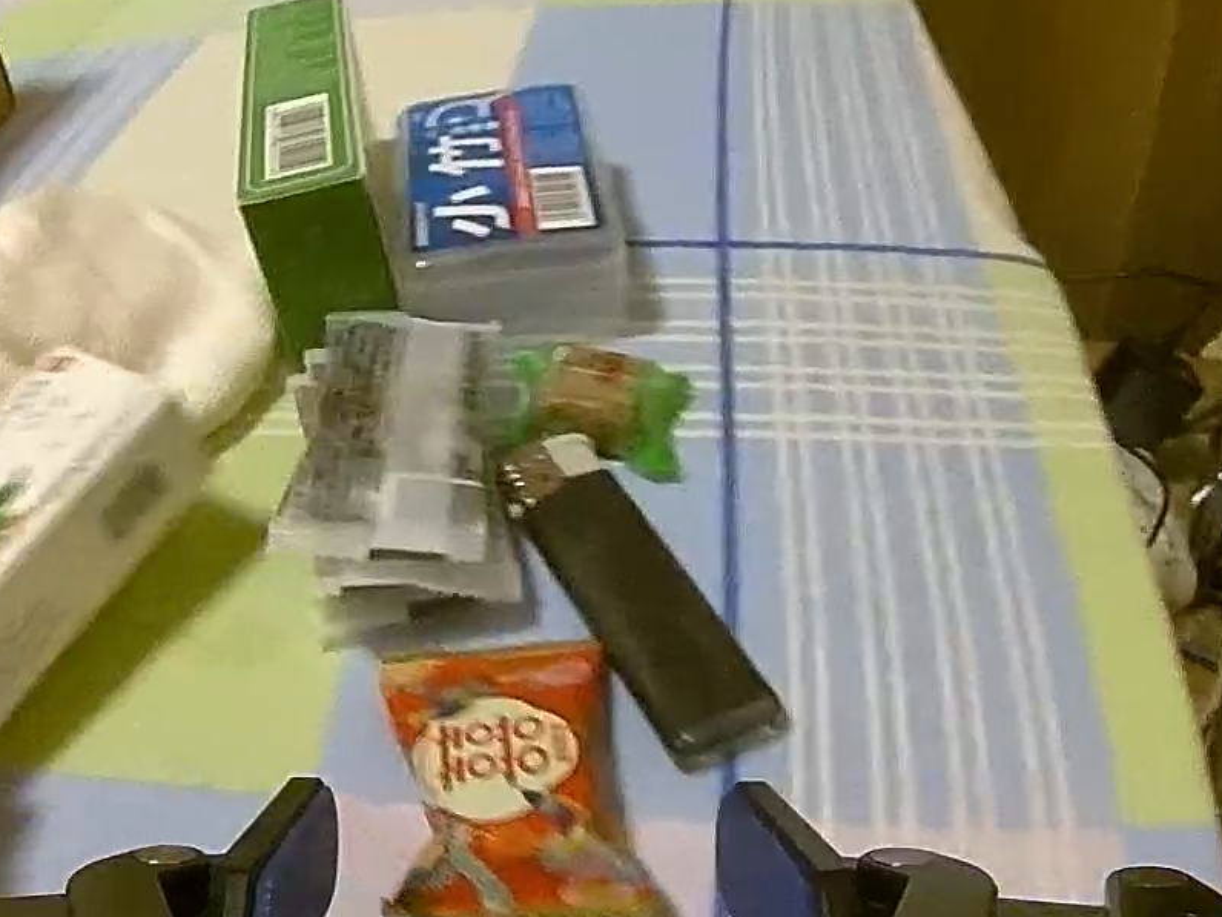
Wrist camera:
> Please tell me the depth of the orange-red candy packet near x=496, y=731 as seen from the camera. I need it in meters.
0.192 meters.
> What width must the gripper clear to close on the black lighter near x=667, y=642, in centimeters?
2.2 centimeters.
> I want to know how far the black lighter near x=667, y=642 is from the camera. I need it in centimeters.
21.1 centimeters.
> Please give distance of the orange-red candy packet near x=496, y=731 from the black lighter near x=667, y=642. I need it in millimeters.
39 millimeters.
